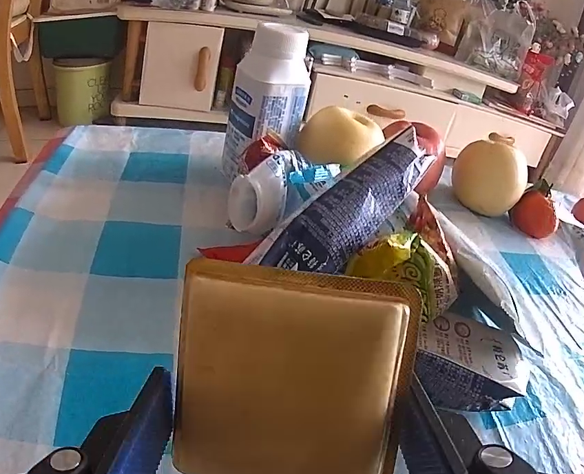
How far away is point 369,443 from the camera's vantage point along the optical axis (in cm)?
9.3

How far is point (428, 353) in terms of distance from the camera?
19.7 centimetres

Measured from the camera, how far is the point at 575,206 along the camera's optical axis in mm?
451

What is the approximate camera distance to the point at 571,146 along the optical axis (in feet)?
5.19

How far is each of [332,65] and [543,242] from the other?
3.781ft

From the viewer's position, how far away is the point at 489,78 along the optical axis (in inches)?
56.07

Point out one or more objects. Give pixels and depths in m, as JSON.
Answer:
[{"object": "dark blue printed carton", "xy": [346, 219], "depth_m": 0.202}, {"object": "flat gold-coloured packet", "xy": [293, 388], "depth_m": 0.096}, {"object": "tipped white bottle", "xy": [260, 199], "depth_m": 0.259}, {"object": "yellow snack wrapper", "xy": [394, 261], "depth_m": 0.200}, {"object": "blue-and-white checked tablecloth", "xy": [64, 295], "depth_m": 0.221}, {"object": "tall white bottle", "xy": [267, 99], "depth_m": 0.301}]

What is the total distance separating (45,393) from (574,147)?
2030 millimetres

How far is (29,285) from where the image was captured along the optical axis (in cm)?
21.9

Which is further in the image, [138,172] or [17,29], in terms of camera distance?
[17,29]

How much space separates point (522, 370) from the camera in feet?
0.71

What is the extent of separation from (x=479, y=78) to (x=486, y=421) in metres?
1.53

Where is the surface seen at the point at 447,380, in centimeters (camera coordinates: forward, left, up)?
(19.7, -8.0, -7.2)

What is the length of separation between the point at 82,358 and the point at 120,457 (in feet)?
0.47

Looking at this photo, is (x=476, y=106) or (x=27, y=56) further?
(x=476, y=106)

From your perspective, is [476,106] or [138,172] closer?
[138,172]

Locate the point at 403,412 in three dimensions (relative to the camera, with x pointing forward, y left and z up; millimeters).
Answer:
(96, -28, -43)

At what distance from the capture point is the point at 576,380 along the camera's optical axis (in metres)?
0.25
